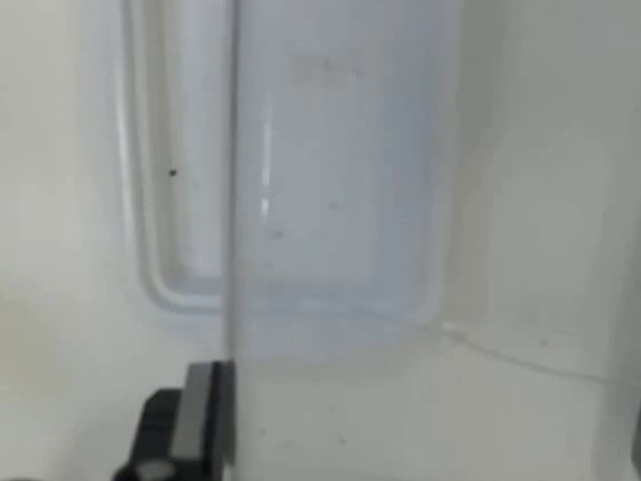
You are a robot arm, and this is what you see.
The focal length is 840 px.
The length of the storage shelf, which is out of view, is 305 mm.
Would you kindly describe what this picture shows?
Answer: The picture is a blurry close view of a pale, rounded-corner rectangular shape with a raised rim on a whitish surface, crossed by a thin upright edge, with a black and grey part at the lower left.
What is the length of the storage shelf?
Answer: 305 mm
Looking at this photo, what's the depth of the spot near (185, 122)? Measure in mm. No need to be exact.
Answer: About 275 millimeters
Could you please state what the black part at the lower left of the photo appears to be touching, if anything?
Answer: It appears to be touching the lower end of a long, thin, upright edge.
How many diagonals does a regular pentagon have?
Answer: A regular pentagon has five diagonals.
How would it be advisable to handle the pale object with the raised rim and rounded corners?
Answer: Gently, by its rim.
